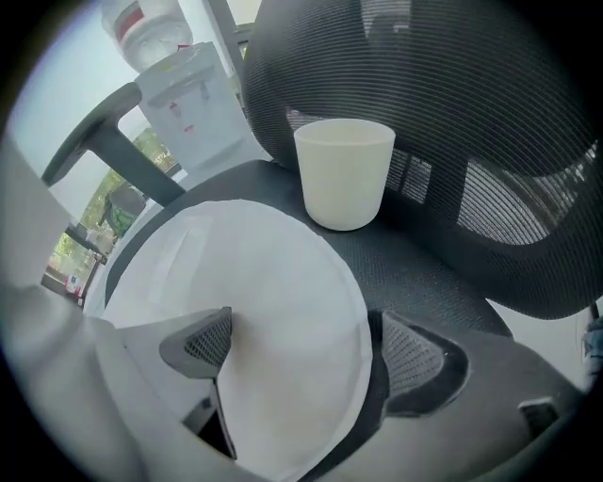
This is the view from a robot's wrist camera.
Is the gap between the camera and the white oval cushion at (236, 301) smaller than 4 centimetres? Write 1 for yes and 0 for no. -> 0
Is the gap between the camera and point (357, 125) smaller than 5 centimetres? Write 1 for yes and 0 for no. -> 0
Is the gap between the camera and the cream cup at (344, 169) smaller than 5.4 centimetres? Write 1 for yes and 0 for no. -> 0
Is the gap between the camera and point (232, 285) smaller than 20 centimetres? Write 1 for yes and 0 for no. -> 1
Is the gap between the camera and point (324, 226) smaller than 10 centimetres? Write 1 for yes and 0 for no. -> 0
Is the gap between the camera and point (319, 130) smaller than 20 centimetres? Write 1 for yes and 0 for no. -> 1
